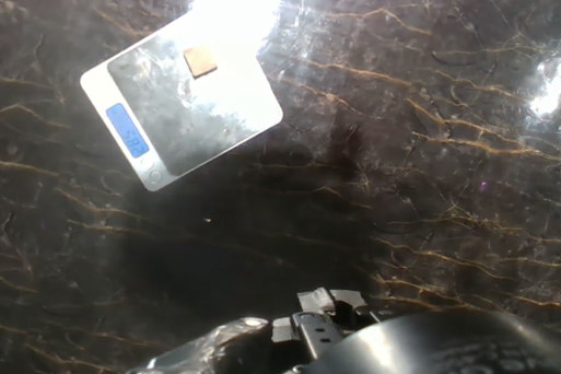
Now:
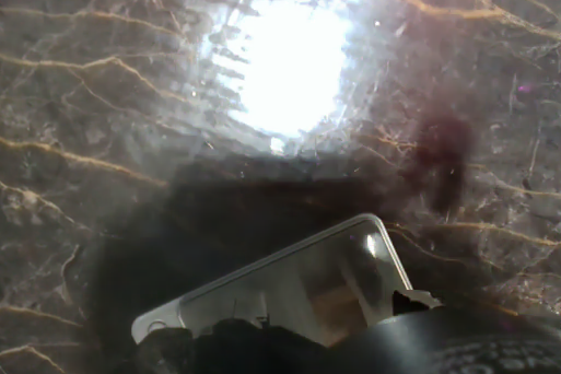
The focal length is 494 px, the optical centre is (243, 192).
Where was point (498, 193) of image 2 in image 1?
out of view
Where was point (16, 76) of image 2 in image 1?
out of view
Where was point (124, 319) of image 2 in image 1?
[76, 82]
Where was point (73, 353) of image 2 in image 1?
[47, 106]
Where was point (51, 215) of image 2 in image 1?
[23, 16]
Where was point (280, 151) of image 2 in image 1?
out of view
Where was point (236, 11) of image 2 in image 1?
out of view
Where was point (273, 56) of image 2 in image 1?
out of view
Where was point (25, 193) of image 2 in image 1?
[5, 1]
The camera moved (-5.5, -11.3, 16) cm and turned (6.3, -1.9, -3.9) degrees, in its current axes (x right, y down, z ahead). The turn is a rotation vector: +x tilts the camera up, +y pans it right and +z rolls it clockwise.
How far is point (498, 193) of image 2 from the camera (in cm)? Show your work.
Same point in image 1: out of view, so can't triangulate
Depth ~ 23.3 cm
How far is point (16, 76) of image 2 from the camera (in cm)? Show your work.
Same point in image 1: out of view, so can't triangulate
Depth ~ 22.8 cm
